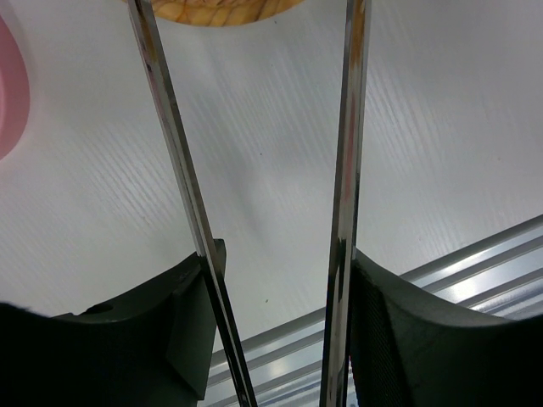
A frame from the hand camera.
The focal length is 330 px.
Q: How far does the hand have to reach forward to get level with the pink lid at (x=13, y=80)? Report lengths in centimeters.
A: ~8.1 cm
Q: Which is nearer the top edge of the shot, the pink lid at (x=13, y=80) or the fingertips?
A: the pink lid at (x=13, y=80)
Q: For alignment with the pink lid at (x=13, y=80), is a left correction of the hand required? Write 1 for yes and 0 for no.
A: 1
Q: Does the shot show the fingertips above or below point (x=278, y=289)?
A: above
